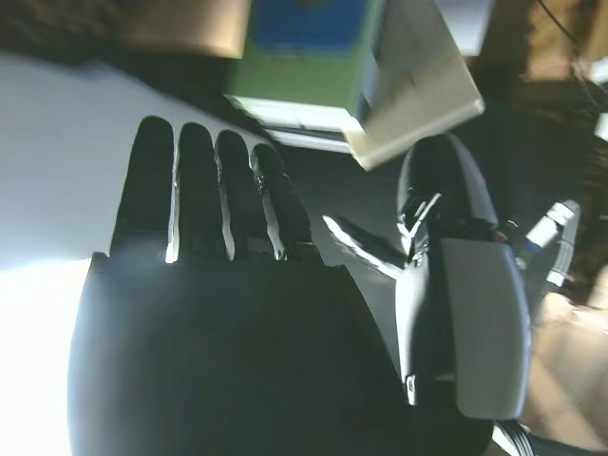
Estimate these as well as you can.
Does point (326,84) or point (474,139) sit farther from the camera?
point (474,139)

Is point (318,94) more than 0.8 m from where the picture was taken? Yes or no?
No

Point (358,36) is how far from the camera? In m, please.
0.427

